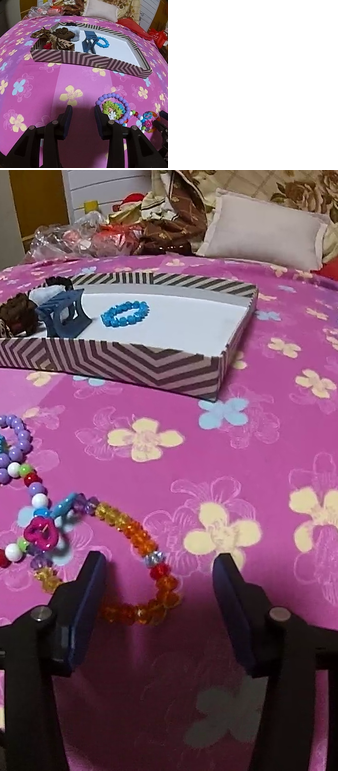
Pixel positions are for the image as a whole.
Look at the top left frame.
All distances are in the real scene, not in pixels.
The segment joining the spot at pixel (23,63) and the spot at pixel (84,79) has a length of 16.9 cm.
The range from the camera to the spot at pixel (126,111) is 12.7 cm.
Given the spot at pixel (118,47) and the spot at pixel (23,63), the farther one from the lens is the spot at pixel (118,47).
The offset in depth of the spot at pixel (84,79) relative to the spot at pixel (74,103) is 2.8 cm.
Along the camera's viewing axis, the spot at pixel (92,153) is 9.1 cm out.
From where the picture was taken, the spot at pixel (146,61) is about 19.4 cm away.
